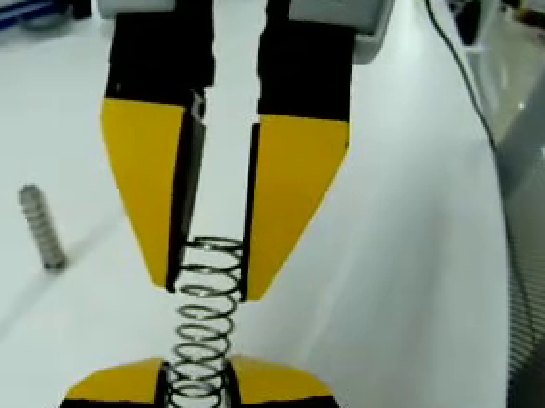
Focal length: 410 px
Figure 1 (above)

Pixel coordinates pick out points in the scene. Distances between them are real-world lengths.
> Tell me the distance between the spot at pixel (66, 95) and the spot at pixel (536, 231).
around 0.564 m
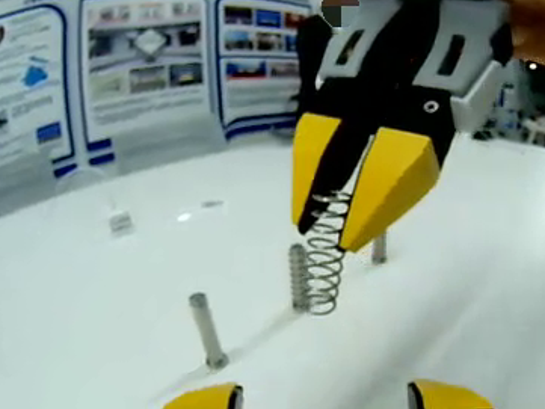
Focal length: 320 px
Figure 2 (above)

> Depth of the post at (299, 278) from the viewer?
around 0.249 m
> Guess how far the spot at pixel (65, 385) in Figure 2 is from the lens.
around 0.182 m
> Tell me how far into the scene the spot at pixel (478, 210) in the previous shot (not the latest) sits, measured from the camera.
around 0.275 m
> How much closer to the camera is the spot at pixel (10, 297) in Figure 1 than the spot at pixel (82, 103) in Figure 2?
1.520 m
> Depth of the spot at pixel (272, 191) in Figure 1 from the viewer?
around 0.089 m
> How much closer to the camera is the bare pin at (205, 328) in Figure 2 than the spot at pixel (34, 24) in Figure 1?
0.694 m
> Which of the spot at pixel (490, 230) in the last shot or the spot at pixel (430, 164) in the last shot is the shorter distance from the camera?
the spot at pixel (430, 164) in the last shot
